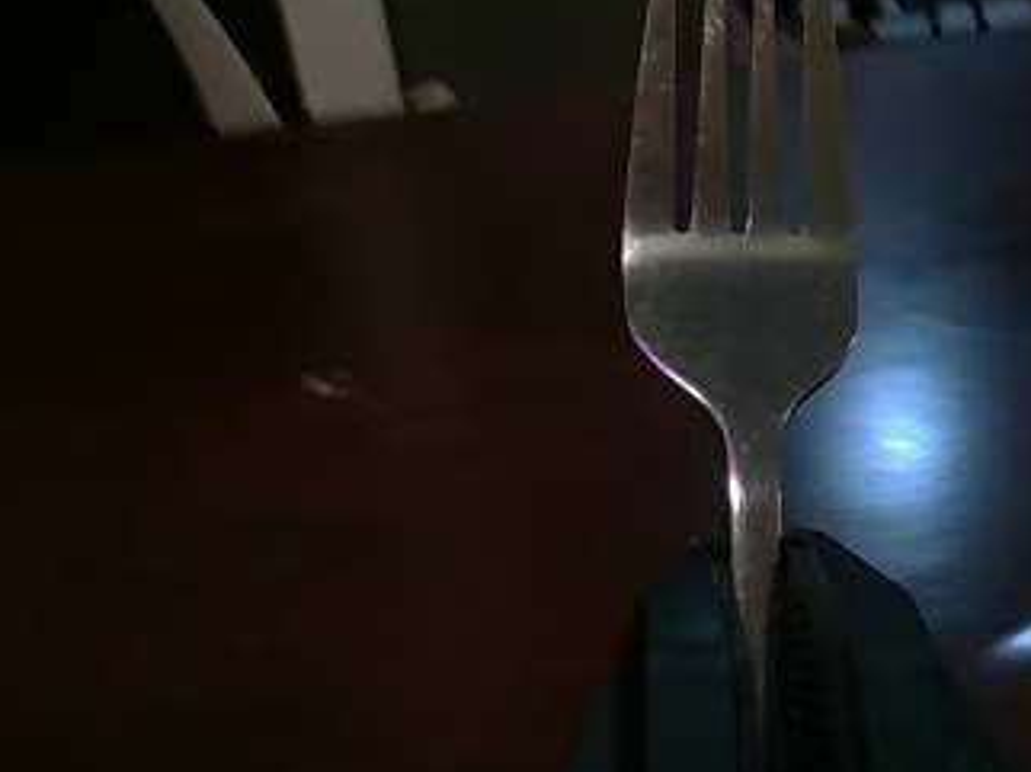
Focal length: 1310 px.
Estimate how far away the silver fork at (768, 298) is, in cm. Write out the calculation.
True span ≈ 2.2 cm
Edge pixels: (625, 309), (852, 292)
Apparent span = √((852 − 625)² + (309 − 292)²) = 228 px
Distance = focal length × true span ÷ apparent span = 1310 × 2.2 ÷ 228 = 12.6 cm
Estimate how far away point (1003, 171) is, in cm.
44.7
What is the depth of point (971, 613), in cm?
26.4
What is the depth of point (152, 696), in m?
0.276
